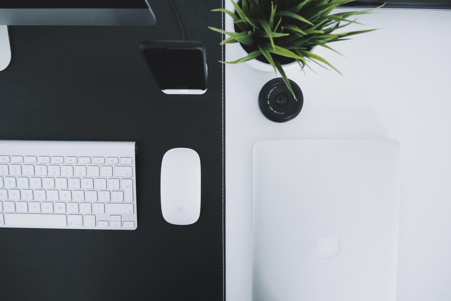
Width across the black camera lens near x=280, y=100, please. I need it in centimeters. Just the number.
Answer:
6.6
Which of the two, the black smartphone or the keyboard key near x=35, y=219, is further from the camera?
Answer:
keyboard key
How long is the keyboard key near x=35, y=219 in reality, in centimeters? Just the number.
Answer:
9.5
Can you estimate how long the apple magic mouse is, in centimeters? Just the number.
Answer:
11.2
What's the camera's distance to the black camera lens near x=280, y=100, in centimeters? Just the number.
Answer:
43.7
